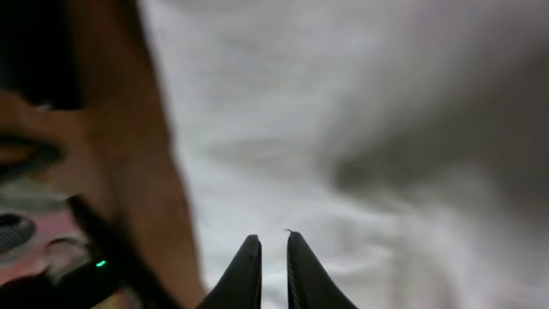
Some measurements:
| the white cloth at x=387, y=129 distance from lens | 11.9 cm |
| up-down alignment to the white cloth at x=387, y=129, tool frame | Up 3.1 cm |
| the white cloth at x=387, y=129 left or right of hand | Right |
